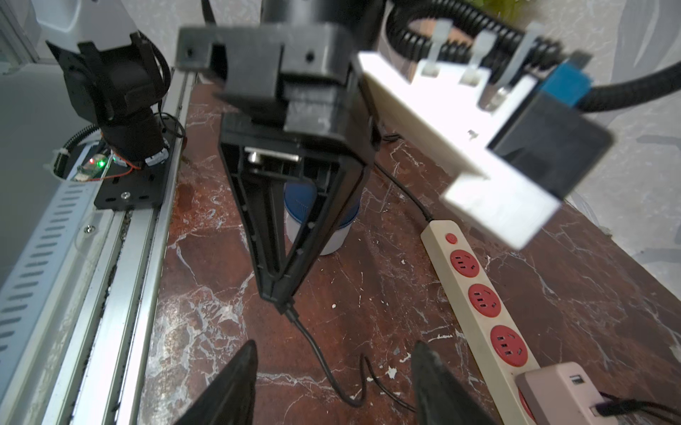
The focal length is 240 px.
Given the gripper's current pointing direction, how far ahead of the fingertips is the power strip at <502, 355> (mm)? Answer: 94mm
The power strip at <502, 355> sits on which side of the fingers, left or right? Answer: right
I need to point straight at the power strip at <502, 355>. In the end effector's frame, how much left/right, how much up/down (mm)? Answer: right: 168mm, then down: 136mm
